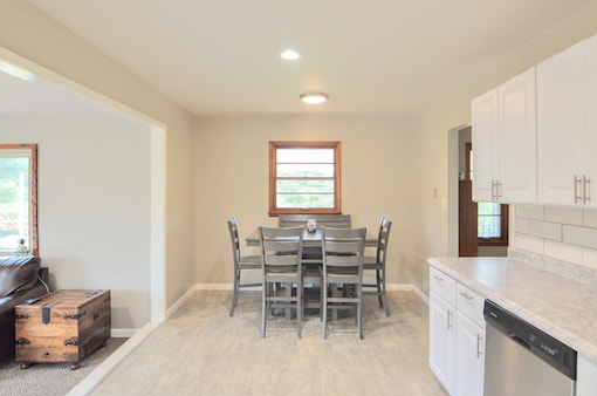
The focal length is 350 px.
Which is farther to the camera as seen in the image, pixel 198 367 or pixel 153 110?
pixel 153 110

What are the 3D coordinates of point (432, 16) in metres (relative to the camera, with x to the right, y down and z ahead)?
(0.79, -1.07, 2.03)

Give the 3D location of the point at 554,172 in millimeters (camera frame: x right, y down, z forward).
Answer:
(1299, -128, 1748)

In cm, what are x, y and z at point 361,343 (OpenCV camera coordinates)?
(58, 134, 325)

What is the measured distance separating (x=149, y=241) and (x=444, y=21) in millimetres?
3799

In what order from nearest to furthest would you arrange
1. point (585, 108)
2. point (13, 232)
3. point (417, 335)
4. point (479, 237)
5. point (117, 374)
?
point (585, 108) < point (117, 374) < point (417, 335) < point (13, 232) < point (479, 237)

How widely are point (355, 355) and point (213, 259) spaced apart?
262 centimetres

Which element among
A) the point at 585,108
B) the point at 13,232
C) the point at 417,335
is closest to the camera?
the point at 585,108

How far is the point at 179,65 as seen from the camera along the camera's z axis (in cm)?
290

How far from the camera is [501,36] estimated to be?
7.51 ft

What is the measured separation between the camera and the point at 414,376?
8.77 ft

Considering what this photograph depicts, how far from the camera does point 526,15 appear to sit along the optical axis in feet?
6.57

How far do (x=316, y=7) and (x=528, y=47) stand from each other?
5.06 feet

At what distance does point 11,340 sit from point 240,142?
325cm

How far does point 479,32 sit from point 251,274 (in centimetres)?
393

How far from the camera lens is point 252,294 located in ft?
15.8

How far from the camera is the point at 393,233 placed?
16.2ft

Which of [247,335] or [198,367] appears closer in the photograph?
[198,367]

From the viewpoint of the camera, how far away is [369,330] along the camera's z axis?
3.53 meters

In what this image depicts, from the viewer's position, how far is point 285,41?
7.94ft

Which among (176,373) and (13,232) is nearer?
(176,373)

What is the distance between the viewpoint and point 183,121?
177 inches

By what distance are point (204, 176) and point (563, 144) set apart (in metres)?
4.24
